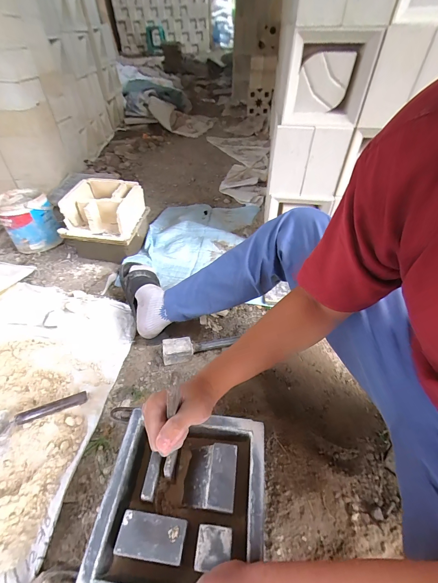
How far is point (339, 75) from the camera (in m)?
0.702
